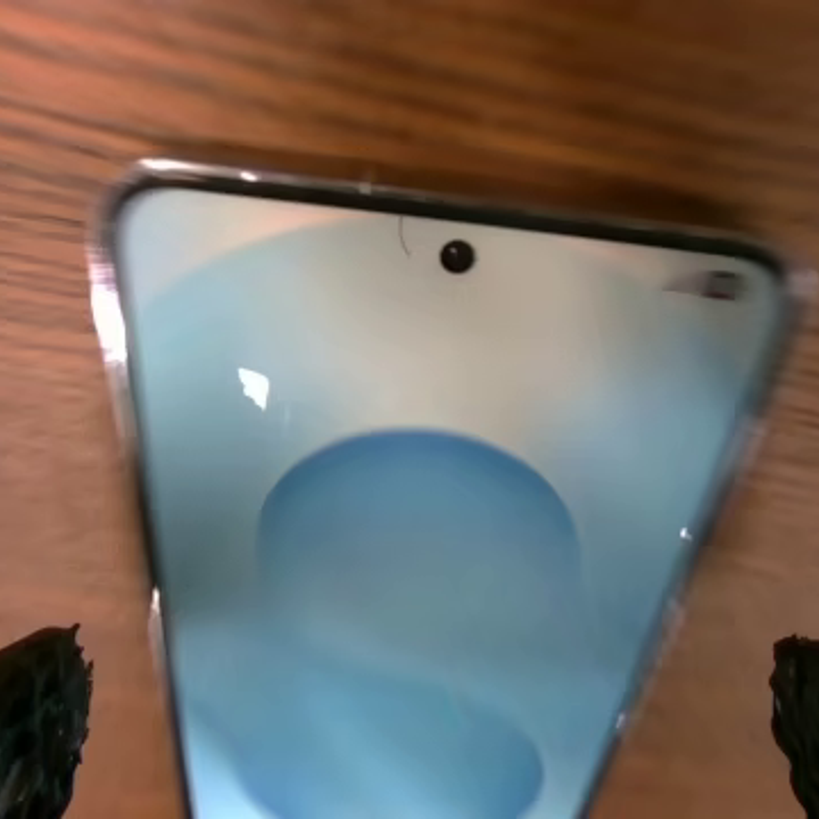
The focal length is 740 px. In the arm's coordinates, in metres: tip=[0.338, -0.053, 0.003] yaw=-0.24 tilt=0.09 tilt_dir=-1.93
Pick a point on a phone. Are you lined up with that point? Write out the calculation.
Phone: pixel (440, 383)
Where the gripper would land: (439, 618)
Error right in the image ~ -0.001 m
Error up in the image ~ 0.037 m
Image right, in the arm's axes = (cos(yaw), sin(yaw)) = (cos(-0.24), sin(-0.24)) = (0.971, -0.238)
Image up, in the arm's axes = (-sin(yaw), cos(yaw)) = (0.238, 0.971)
Move = error right * image right + error up * image up = -0.001 * (0.971, -0.238) + 0.037 * (0.238, 0.971) = (0.008, 0.036) m
Goal = tip + move = (0.338, -0.053) + (0.008, 0.036) = (0.346, -0.017) m
Length of the move = sqrt(0.008**2 + 0.036**2) = 0.037 m
Lined up (within 0.02 m)? 0.037 >= 0.02, so no
